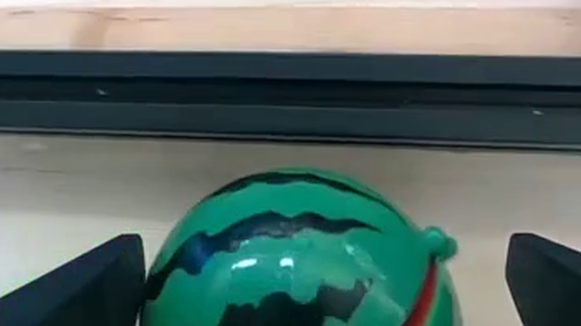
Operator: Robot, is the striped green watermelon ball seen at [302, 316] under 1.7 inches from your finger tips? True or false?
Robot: true
